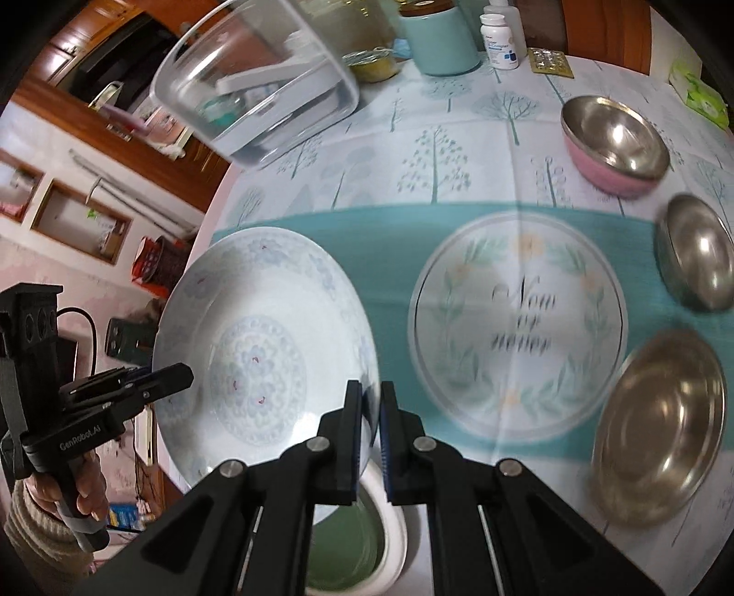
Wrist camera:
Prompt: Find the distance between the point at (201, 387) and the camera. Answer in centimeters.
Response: Around 16.5 cm.

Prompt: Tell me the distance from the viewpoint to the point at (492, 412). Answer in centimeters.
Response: Around 20.3 cm.

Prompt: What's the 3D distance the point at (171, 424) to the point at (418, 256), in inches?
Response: Around 10.1 in.

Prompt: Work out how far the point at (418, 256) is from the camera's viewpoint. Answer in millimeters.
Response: Around 266 mm.

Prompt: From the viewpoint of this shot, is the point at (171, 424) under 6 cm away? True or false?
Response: False.

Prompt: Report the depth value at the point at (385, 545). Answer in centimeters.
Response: Around 19.1 cm.

